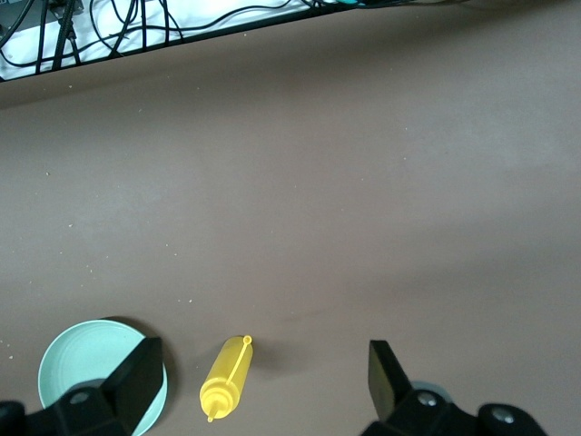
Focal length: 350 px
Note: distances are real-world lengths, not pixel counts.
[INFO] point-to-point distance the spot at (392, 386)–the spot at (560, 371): 61.2 cm.
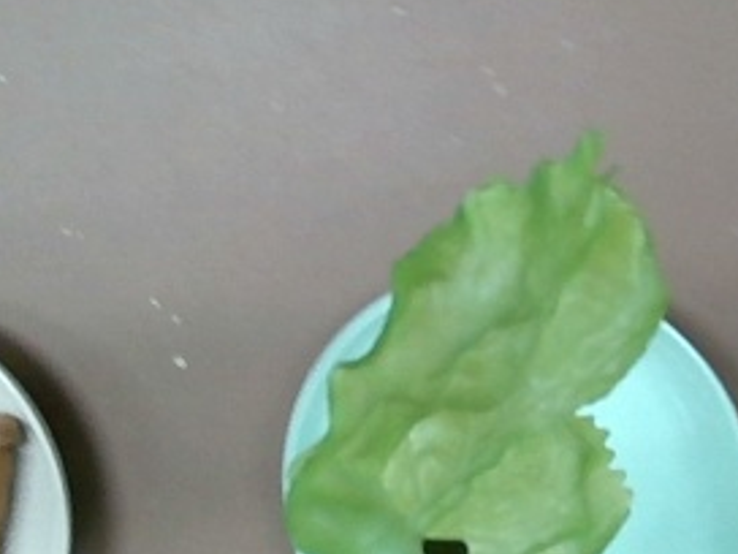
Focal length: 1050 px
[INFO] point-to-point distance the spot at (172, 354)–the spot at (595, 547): 36.0 cm.
